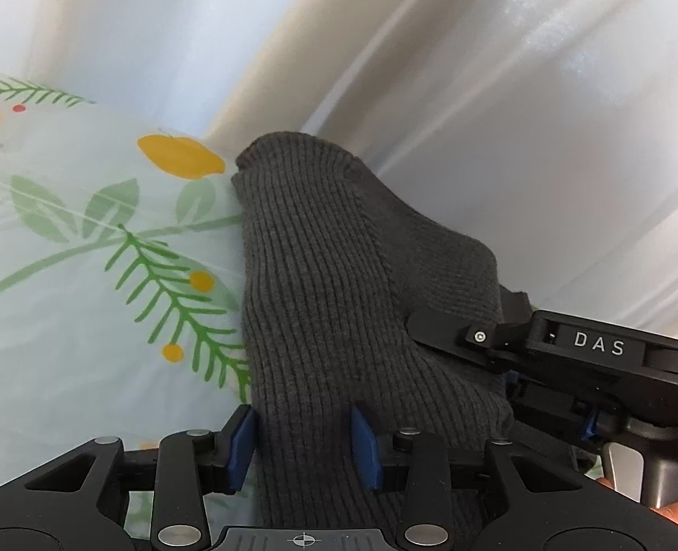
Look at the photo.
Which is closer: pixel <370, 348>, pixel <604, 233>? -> pixel <370, 348>
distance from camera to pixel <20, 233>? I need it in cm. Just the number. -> 16.0
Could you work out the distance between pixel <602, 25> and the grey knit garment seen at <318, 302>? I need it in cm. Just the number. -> 36.0
